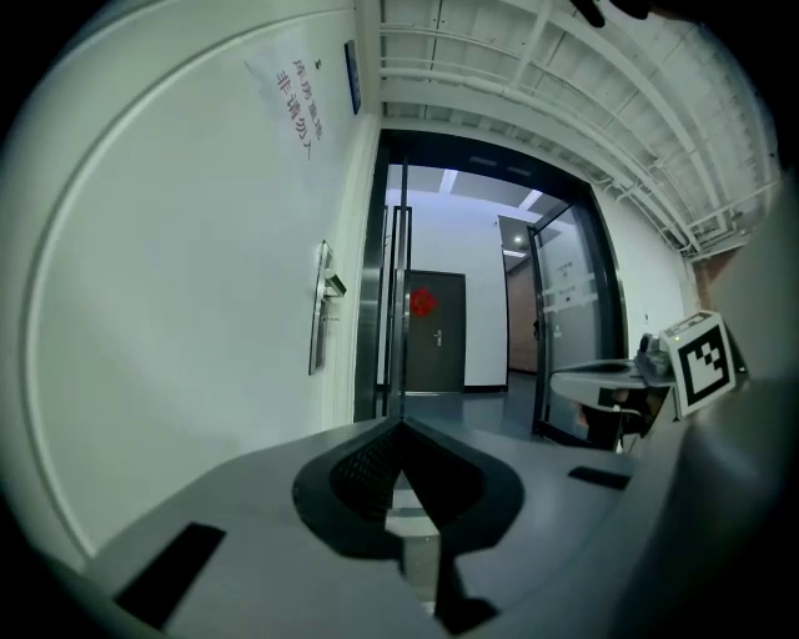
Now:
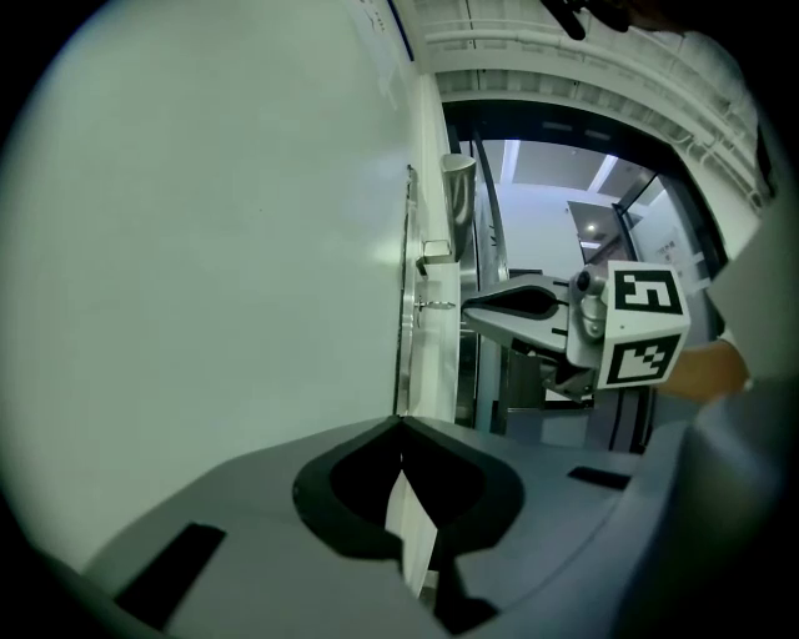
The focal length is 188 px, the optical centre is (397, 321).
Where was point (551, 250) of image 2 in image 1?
[473, 256]
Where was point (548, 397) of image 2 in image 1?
[467, 382]
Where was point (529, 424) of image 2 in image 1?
[449, 406]
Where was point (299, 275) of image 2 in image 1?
[278, 316]
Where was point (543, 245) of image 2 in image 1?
[468, 253]
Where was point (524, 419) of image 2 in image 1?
[445, 402]
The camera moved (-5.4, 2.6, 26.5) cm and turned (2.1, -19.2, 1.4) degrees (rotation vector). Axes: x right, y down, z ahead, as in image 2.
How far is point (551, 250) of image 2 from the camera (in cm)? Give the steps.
In image 1: (473, 256)
Lens distortion: too large to triangulate
Depth ≈ 268.5 cm
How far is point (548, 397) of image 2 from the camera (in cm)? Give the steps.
In image 1: (467, 382)
Lens distortion: too large to triangulate
Depth ≈ 239.2 cm
